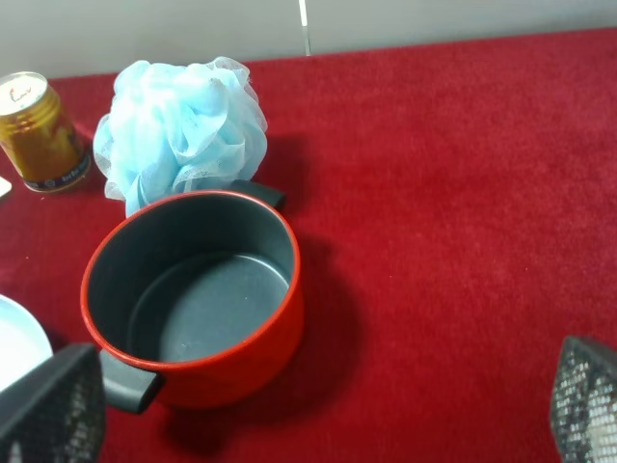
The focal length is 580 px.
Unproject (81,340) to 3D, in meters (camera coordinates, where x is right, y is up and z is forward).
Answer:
(-0.170, -0.079, 0.441)

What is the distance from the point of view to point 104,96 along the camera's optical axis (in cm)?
64.1

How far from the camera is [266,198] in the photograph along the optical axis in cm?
43.2

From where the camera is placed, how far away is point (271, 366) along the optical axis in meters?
0.383

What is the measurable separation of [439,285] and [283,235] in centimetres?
12.5

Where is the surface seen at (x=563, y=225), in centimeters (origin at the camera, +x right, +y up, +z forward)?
(20.3, 0.8, 46.3)

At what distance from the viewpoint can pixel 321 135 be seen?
564 millimetres

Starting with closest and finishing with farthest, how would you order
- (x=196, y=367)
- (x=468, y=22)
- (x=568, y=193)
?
(x=196, y=367) < (x=568, y=193) < (x=468, y=22)

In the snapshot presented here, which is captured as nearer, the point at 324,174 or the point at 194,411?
the point at 194,411

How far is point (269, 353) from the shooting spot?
1.218 ft

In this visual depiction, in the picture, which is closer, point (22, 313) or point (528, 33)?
point (22, 313)

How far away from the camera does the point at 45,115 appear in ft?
1.647

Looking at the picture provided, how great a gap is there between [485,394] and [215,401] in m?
0.176

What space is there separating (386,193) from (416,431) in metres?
0.210

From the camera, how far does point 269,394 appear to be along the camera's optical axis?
39.6 centimetres

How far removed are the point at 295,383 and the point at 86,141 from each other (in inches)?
13.75

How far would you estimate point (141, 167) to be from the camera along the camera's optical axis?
0.449 m
